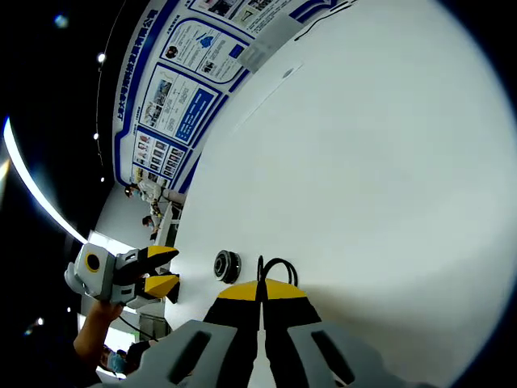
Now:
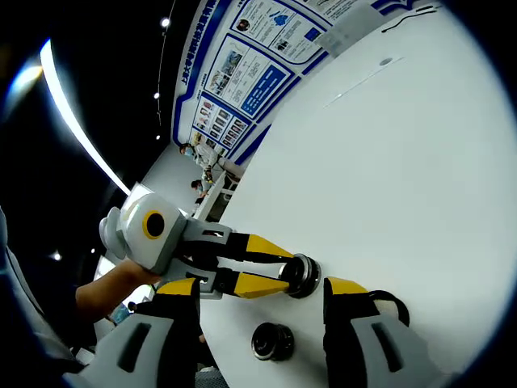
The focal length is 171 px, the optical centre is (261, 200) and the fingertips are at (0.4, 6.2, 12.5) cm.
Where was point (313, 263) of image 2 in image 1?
[232, 254]
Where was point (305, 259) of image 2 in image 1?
[226, 253]
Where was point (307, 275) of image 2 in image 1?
[228, 264]
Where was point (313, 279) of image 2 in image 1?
[234, 266]
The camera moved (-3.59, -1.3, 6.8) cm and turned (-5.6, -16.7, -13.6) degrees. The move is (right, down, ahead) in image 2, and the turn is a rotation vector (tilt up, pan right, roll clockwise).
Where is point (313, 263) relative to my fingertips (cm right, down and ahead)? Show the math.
Match in image 1: (232, 254)
Lens distortion: too large to triangulate
Estimated depth ≈ 14.2 cm
Right of the camera ≈ 4.6 cm
Down from the camera ≈ 5.7 cm
Offset = (right, down, depth) - fingertips = (4.6, 5.7, 14.2) - (0.4, 6.2, 12.5) = (4.2, -0.5, 1.7) cm
Between the fingers? no
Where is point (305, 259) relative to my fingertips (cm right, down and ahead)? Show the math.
Match in image 1: (226, 253)
Lens distortion: too large to triangulate
Estimated depth ≈ 14.4 cm
Right of the camera ≈ 4.0 cm
Down from the camera ≈ 5.4 cm
Offset = (right, down, depth) - fingertips = (4.0, 5.4, 14.4) - (0.4, 6.2, 12.5) = (3.6, -0.8, 1.9) cm
Between the fingers? no
